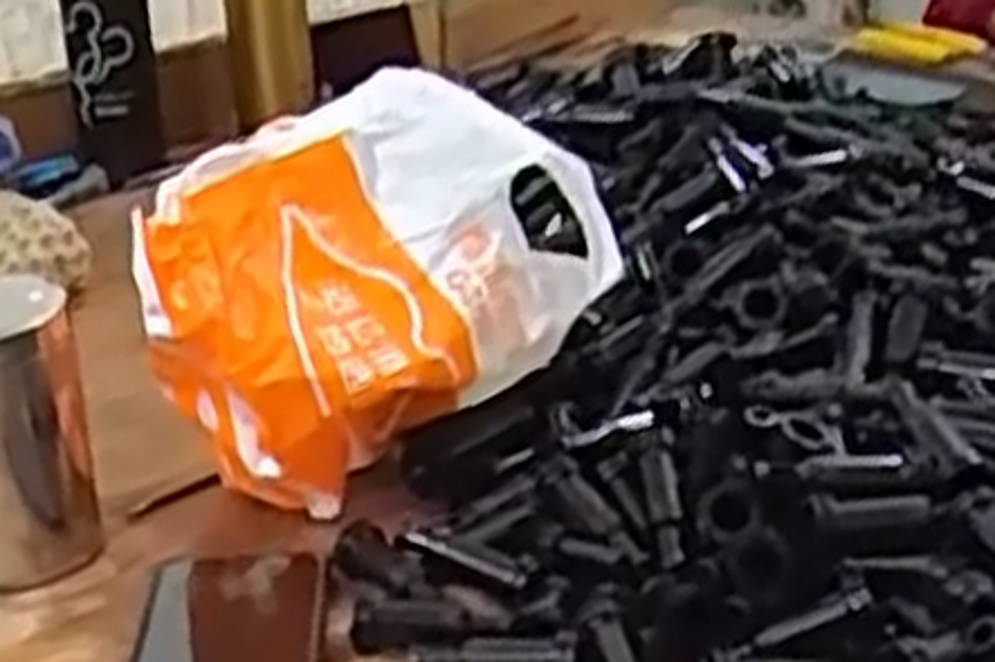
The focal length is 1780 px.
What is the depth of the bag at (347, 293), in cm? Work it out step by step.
Edge pixels: (179, 411), (554, 141)
Real size ~ 20.9 cm
Apparent size = sqrt((554 - 179)**2 + (411 - 141)**2) = 462 px
Depth = focal length * real size / apparent size = 1780 * 20.9 / 462 = 80.5 cm
